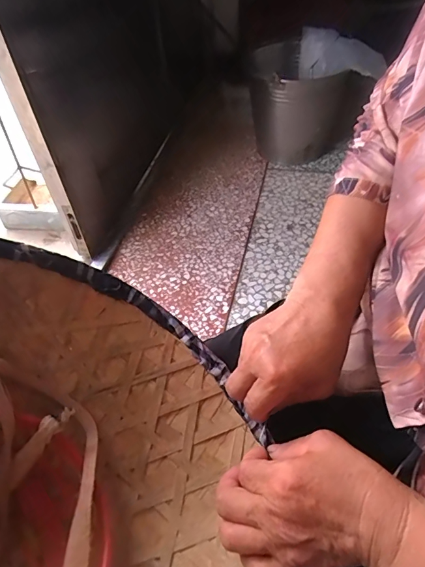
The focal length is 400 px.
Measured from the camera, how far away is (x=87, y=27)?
135.4 centimetres

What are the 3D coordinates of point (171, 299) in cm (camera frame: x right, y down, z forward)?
(-10.1, 3.9, 96.6)

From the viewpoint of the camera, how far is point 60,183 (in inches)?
35.90

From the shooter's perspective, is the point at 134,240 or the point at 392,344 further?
the point at 134,240

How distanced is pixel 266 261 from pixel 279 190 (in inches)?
12.61

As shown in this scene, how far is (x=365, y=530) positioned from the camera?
246 mm

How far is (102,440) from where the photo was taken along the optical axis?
1.147 ft

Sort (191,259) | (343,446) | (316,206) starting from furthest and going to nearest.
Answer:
(316,206) → (191,259) → (343,446)

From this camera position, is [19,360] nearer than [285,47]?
Yes

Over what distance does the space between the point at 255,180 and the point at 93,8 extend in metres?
0.81

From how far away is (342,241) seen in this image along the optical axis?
0.34m

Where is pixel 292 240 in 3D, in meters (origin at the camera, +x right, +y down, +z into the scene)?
(0.217, -0.118, 1.075)

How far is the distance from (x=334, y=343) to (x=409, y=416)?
0.234ft

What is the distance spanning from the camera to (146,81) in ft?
5.38

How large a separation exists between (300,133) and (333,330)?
1028mm

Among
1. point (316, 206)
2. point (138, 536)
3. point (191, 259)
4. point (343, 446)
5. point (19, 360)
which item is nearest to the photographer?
point (343, 446)

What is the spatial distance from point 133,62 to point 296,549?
1732 millimetres

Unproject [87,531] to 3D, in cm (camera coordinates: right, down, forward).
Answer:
(-8.8, 17.3, 27.6)

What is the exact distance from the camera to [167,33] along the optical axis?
1.60m

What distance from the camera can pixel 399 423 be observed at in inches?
11.10

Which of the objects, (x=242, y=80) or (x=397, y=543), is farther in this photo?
(x=242, y=80)

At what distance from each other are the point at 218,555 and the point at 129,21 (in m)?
1.70

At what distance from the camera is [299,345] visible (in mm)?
306
